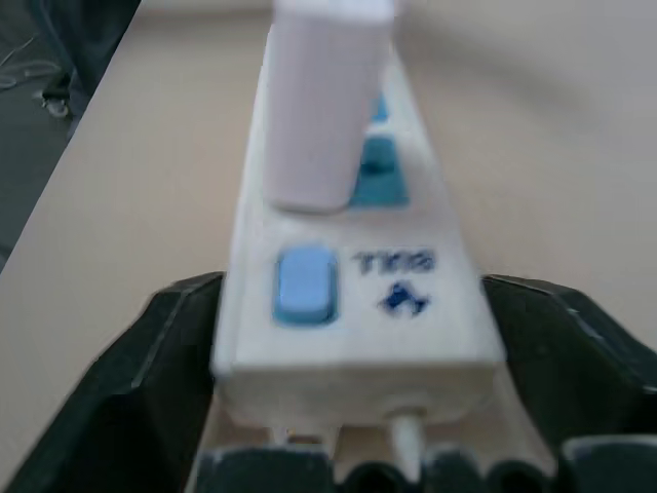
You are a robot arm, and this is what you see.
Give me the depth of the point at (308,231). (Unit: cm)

Looks like 9.2 centimeters.

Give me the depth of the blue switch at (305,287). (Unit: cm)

Looks like 8.1 centimeters.

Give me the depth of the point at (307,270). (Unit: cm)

Looks like 8.3 centimeters.

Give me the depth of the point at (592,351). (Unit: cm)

Looks like 6.2 centimeters.

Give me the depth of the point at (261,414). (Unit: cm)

Looks like 8.3 centimeters.

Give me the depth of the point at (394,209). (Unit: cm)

Looks like 9.6 centimeters.

